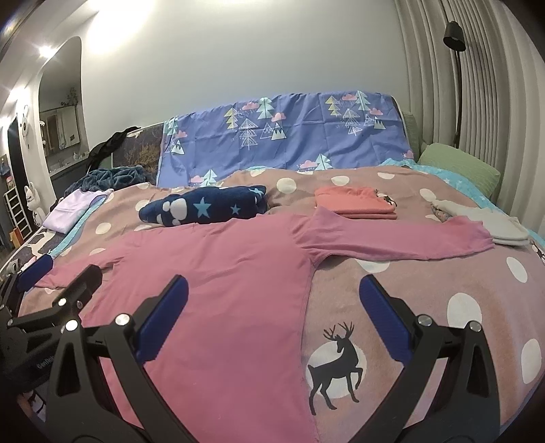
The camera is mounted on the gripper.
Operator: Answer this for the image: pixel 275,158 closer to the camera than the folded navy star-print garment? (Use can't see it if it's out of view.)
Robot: no
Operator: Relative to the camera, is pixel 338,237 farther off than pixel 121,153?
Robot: no
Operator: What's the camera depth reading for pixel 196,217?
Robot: 557 millimeters
